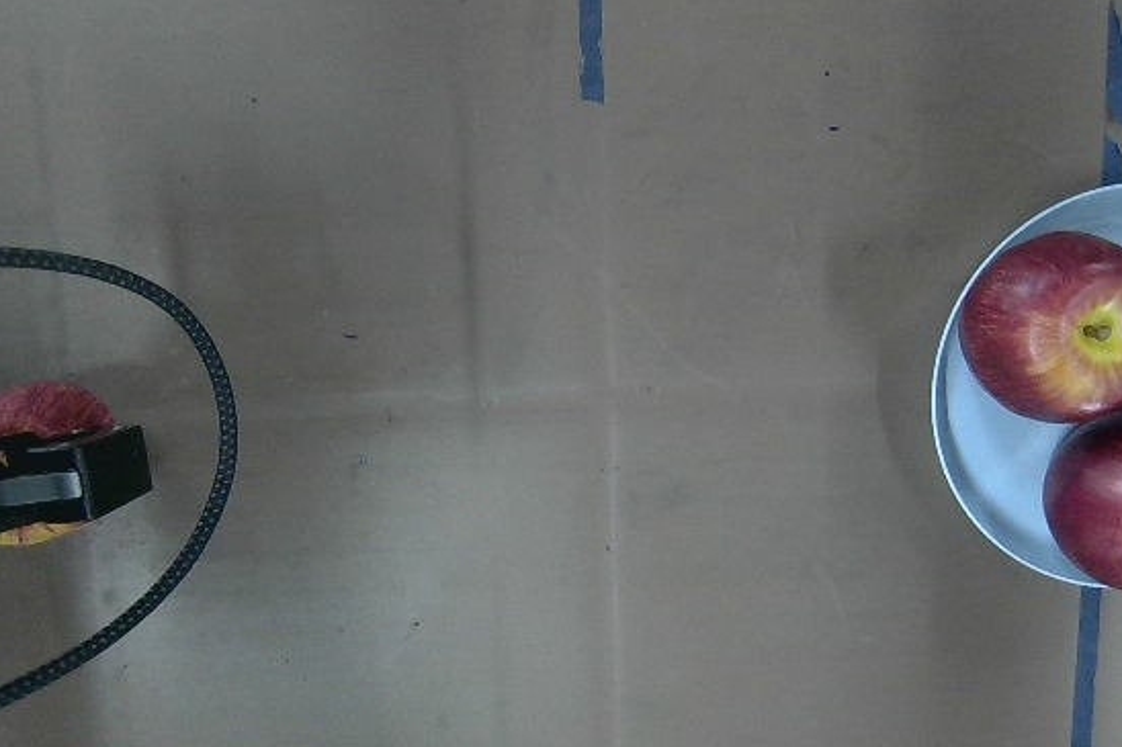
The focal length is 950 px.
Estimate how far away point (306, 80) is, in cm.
42.5
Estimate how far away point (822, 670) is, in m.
0.468
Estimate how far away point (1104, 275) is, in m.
0.371
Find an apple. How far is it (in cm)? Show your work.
Pixel: (1067, 320)
Opposite edges: (1021, 414), (1107, 242)
Size in the image = sqrt((1107 - 1021)^2 + (414 - 242)^2) = 192 px
Actual size ≈ 7.5 cm
Distance = focal length * actual size / size in the image = 950 * 7.5 / 192 = 37.1 cm
